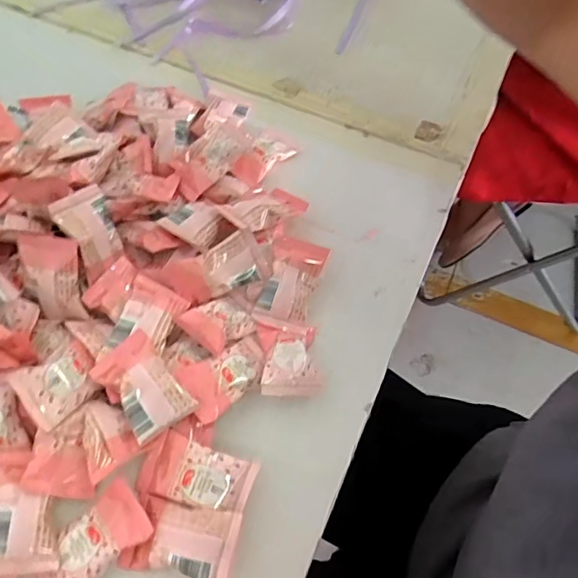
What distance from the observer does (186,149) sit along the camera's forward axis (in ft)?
1.493

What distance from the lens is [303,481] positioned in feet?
1.145

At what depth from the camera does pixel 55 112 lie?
1.488 feet

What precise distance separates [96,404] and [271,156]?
243 mm

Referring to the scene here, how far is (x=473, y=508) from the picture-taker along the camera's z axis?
0.452m

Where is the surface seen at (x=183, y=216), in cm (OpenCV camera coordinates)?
(-8.0, -5.5, 41.1)

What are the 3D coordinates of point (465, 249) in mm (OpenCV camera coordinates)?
(357, -81, 1103)

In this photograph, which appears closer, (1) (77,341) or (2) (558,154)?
(1) (77,341)

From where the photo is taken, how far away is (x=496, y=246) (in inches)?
52.04

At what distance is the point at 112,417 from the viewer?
1.101 ft

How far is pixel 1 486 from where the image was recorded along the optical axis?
318mm

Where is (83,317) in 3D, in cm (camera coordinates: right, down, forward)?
(-14.1, 2.0, 37.5)

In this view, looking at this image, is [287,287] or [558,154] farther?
[558,154]

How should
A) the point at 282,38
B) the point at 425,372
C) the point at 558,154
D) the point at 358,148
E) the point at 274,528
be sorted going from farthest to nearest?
the point at 425,372
the point at 558,154
the point at 282,38
the point at 358,148
the point at 274,528

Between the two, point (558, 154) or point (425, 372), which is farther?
point (425, 372)

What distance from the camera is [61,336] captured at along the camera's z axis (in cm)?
36.9

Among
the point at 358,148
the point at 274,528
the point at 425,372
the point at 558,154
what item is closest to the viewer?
the point at 274,528

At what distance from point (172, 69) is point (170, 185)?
6.44 inches

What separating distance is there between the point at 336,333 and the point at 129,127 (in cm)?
24.6

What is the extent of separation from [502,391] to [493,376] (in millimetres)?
35

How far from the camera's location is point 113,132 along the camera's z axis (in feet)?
1.504

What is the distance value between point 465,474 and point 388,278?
0.643 feet

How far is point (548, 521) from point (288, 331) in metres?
0.197
